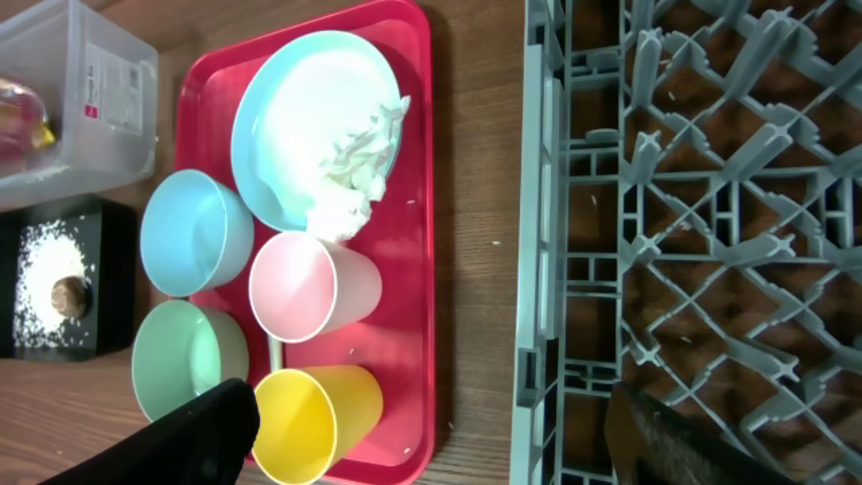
1. How much does the wrist need to advance for the fingertips to be even with the red tray at 419,338?
Something like 21.4 centimetres.
2. how much to nudge the hand left or right for the red tray at 419,338
Approximately 0.7 centimetres to the left.
